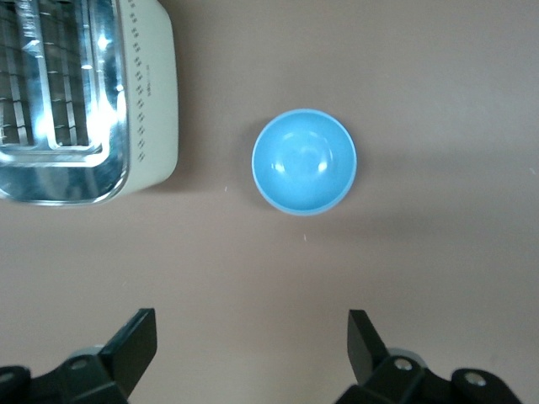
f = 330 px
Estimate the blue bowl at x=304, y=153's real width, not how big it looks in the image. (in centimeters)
13.5
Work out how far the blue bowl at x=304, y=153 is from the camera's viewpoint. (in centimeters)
45.2
